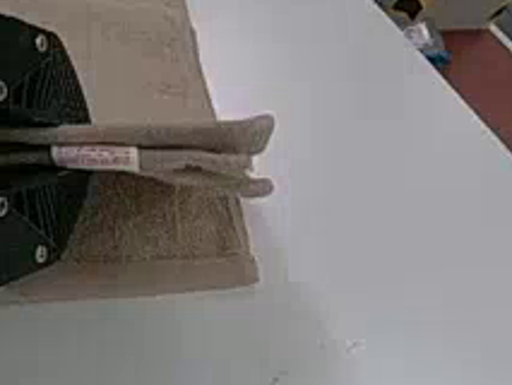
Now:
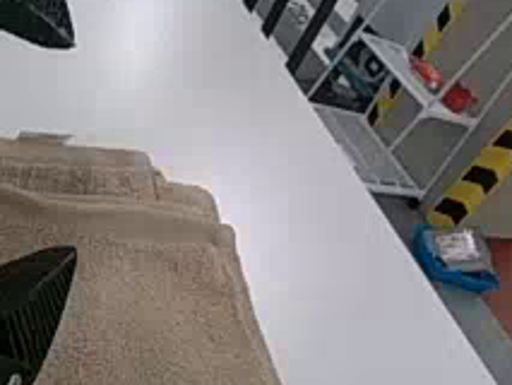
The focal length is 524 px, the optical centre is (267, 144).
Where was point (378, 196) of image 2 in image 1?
hidden
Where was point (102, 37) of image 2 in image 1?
out of view
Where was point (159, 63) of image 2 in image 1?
out of view
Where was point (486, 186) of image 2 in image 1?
out of view
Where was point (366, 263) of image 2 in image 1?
out of view
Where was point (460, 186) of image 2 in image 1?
out of view
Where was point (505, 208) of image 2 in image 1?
out of view
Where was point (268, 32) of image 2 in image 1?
out of view
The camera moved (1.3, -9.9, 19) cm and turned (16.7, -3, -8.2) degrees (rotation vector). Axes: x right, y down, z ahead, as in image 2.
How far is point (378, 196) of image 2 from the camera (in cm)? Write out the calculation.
Same point in image 1: hidden, so can't triangulate
Estimated depth: about 219.8 cm
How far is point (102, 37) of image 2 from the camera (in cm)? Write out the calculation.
Same point in image 1: out of view, so can't triangulate
Estimated depth: about 45.7 cm
